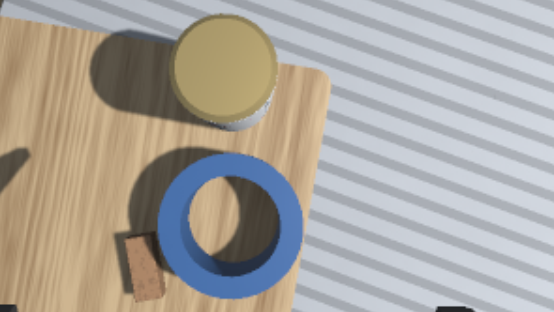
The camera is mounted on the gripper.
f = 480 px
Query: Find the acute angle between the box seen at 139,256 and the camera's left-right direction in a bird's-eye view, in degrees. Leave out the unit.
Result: 80
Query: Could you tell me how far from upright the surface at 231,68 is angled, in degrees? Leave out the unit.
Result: 90
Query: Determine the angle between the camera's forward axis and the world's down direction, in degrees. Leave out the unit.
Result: 2
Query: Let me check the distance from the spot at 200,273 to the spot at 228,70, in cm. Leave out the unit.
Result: 16.0
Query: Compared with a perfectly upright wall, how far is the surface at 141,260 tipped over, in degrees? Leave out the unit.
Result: 90
